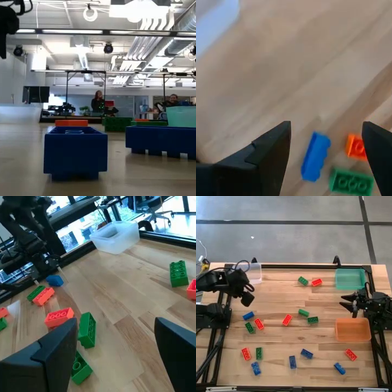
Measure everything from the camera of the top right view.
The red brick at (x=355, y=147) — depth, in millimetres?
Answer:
261 mm
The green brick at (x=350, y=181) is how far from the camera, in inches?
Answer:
10.3 in
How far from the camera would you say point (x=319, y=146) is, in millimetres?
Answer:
258 mm
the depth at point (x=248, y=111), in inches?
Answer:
11.0 in
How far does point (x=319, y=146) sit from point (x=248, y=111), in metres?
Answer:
0.120 m
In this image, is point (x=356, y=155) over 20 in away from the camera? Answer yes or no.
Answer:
No
